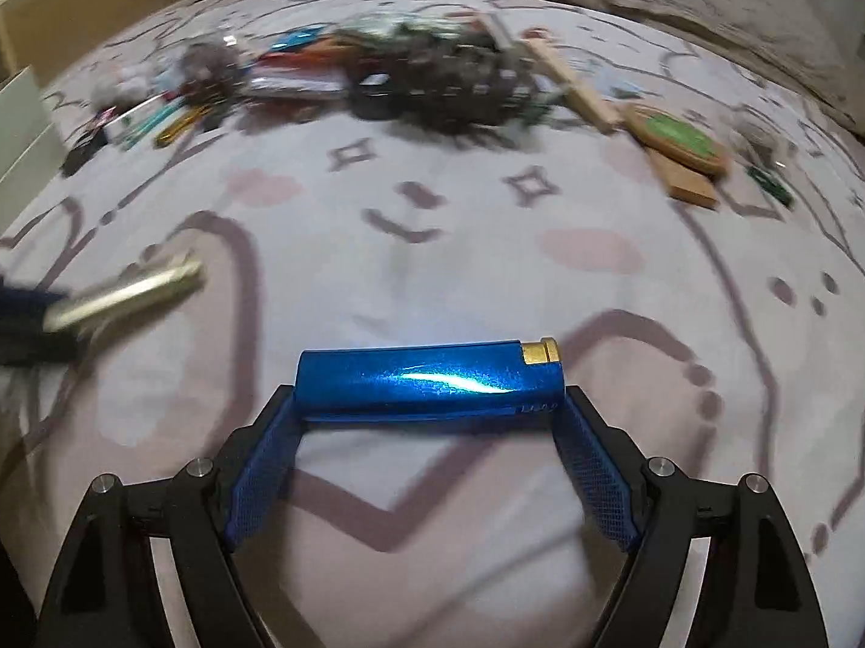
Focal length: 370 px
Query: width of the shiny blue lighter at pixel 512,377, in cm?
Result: Probably around 2.2 cm.
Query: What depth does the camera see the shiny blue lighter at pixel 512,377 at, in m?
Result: Looks like 0.105 m.
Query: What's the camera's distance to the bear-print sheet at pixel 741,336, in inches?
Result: Roughly 4.9 in.
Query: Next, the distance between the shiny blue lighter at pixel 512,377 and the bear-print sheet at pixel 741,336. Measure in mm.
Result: My estimate is 119 mm.
